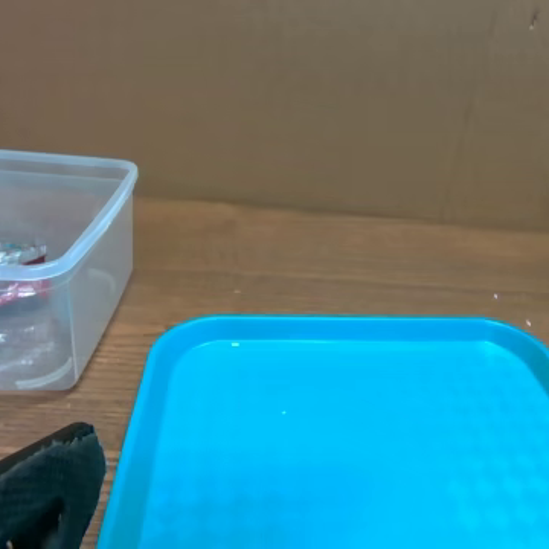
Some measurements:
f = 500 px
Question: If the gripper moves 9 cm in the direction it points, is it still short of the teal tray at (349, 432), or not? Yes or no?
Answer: Yes

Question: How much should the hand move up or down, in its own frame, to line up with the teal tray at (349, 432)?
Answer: Down: 15.5 cm

